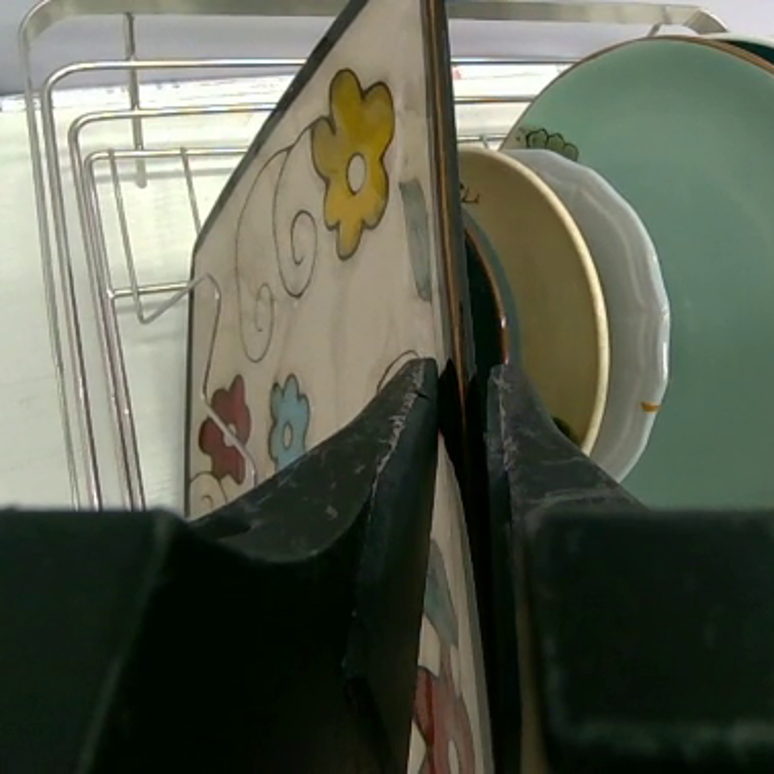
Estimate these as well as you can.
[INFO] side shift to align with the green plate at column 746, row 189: right by 96 millimetres
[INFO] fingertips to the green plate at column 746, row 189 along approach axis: 132 millimetres
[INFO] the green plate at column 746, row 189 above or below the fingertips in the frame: above
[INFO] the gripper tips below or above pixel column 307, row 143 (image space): below
